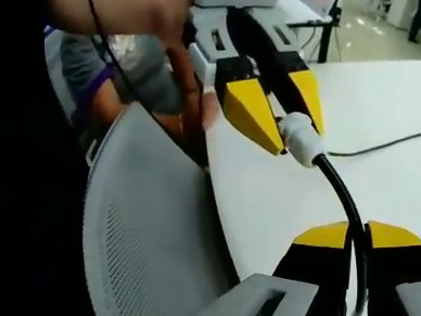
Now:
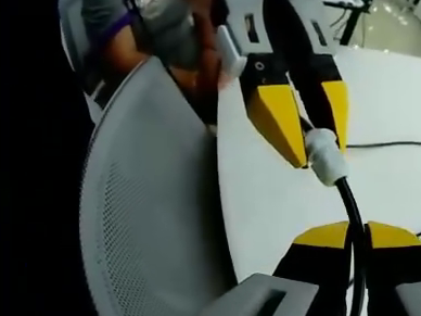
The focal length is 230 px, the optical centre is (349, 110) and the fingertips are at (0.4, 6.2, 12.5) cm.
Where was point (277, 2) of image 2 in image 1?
[239, 17]
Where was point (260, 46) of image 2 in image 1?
[227, 52]
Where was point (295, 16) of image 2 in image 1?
[257, 25]
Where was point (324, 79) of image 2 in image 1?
[291, 70]
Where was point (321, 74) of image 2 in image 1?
[288, 67]
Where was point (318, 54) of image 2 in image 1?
[282, 52]
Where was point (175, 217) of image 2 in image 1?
[181, 253]
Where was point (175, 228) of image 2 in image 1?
[182, 264]
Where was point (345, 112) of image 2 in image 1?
[317, 98]
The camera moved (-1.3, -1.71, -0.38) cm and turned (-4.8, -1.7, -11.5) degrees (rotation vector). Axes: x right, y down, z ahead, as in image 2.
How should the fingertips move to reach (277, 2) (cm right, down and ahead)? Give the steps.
Same point in image 1: (239, 17)
Lens distortion: too large to triangulate
Estimated depth ≈ 16.0 cm
Right of the camera ≈ -5.7 cm
Down from the camera ≈ -8.5 cm
Offset = (right, down, depth) - fingertips = (-5.7, -8.5, 16.0) - (0.4, 6.2, 12.5) = (-6.1, -14.7, 3.5) cm
Would closing now pinch that exact spot? no
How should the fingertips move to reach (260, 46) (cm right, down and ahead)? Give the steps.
Same point in image 1: (227, 52)
Lens distortion: too large to triangulate
Estimated depth ≈ 13.1 cm
Right of the camera ≈ -5.5 cm
Down from the camera ≈ -4.0 cm
Offset = (right, down, depth) - fingertips = (-5.5, -4.0, 13.1) - (0.4, 6.2, 12.5) = (-5.9, -10.2, 0.6) cm
Would closing now pinch that exact spot? no
